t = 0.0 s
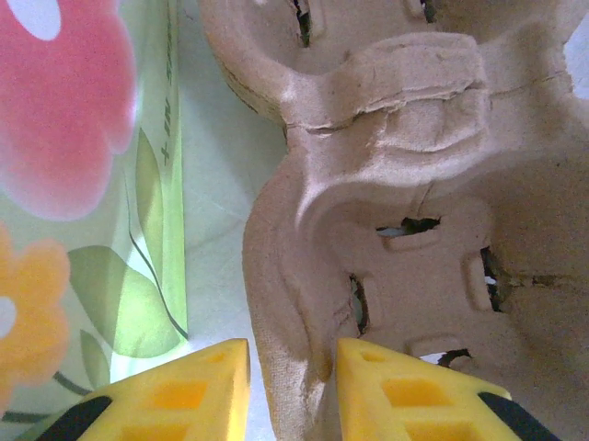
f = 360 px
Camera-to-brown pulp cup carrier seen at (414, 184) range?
3.6 in.
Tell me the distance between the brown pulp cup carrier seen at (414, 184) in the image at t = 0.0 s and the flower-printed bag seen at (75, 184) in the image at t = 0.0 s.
3.0 in.
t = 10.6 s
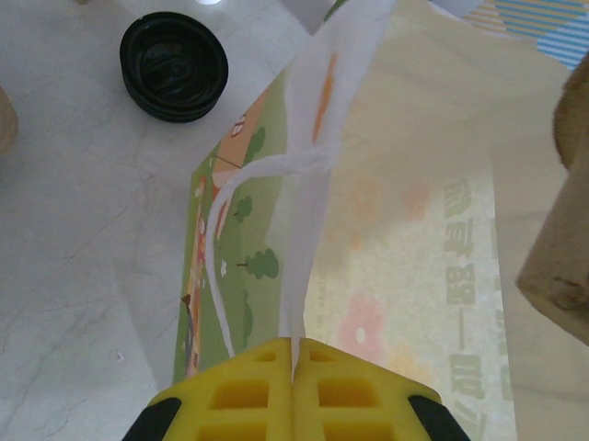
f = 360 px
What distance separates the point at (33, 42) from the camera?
11.9 in.
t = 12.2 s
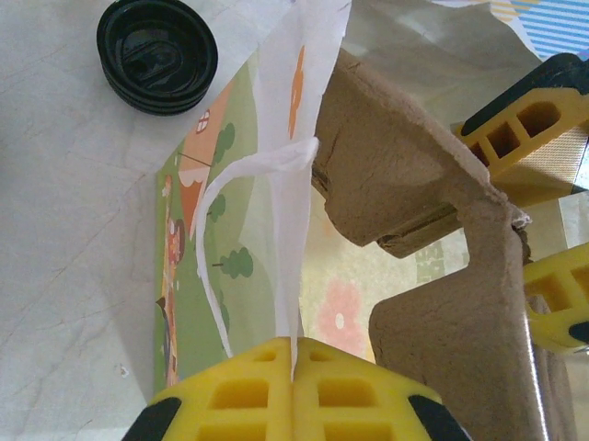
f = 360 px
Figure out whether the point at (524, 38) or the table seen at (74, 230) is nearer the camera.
The table seen at (74, 230).
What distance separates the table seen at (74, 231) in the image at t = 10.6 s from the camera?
11.7 in.
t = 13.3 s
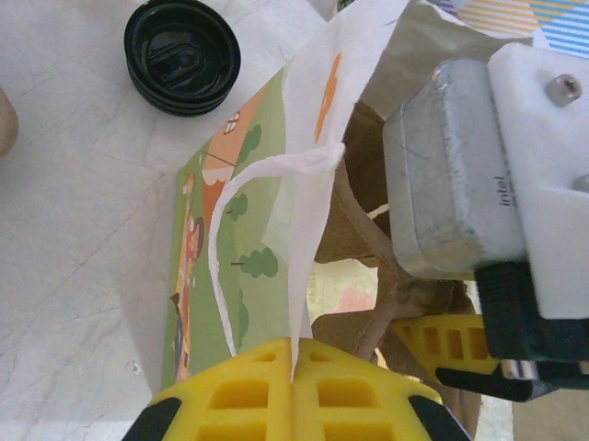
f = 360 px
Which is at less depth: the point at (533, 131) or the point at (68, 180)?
The point at (533, 131).
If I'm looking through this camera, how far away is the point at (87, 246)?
11.0 in.
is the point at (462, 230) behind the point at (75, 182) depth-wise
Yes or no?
No.
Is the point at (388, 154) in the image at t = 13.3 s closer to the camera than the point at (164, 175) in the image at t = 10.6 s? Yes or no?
Yes.
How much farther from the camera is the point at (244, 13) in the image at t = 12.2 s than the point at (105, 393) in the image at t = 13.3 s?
4.3 in.
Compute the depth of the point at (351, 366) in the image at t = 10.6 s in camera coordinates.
2.9 in.
